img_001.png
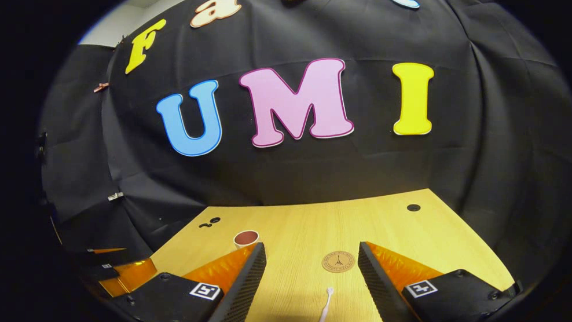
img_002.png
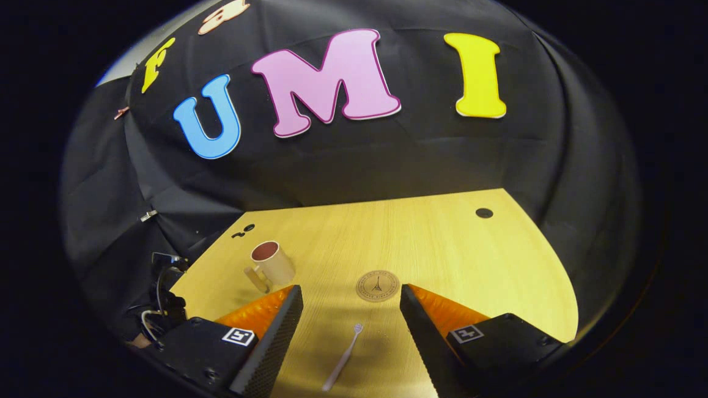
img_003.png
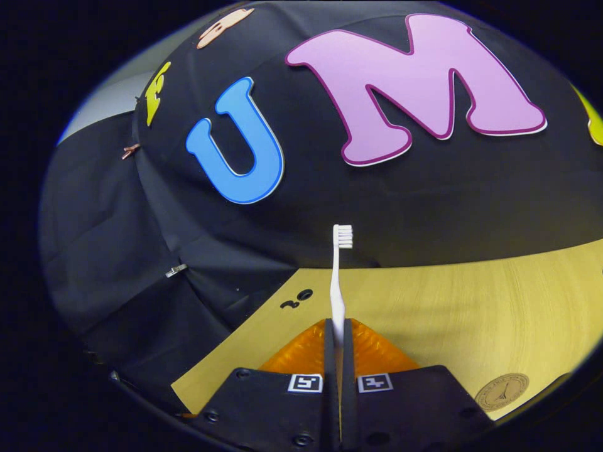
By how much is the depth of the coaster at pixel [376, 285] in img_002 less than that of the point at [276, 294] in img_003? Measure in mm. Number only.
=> 273
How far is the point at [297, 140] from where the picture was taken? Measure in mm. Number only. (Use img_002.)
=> 540
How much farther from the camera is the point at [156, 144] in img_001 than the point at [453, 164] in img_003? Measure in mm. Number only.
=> 475
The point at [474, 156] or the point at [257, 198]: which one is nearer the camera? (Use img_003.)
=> point at [474, 156]
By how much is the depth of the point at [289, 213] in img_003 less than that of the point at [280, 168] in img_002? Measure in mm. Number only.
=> 115
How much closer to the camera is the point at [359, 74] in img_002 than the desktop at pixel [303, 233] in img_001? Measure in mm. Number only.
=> 170
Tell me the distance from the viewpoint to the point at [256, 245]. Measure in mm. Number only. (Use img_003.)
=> 675
